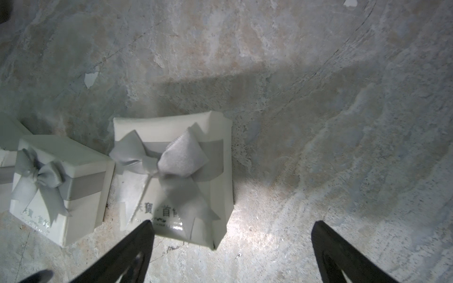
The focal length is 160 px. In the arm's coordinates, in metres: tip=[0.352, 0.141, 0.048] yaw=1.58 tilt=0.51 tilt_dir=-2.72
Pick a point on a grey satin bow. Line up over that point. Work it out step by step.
Grey satin bow: pixel (183, 158)
Going straight down, the gripper lands at: (243, 200)
Gap right in the picture ≈ -0.024 m
Gap up in the picture ≈ 0.041 m
Picture right, in the arm's axes = (cos(yaw), sin(yaw)) = (cos(1.58), sin(1.58)) = (-0.009, 1.000)
Picture up, in the arm's axes = (-sin(yaw), cos(yaw)) = (-1.000, -0.009)
Move = gap right * picture right + gap up * picture up = -0.024 * (-0.009, 1.000) + 0.041 * (-1.000, -0.009) = (-0.041, -0.024) m
Target = tip + move = (0.352, 0.141) + (-0.041, -0.024) = (0.311, 0.117) m
Distance to move = sqrt((-0.041)^2 + (-0.024)^2) = 0.048 m
Already lined up (within 0.02 m)? 0.048 >= 0.02, so no
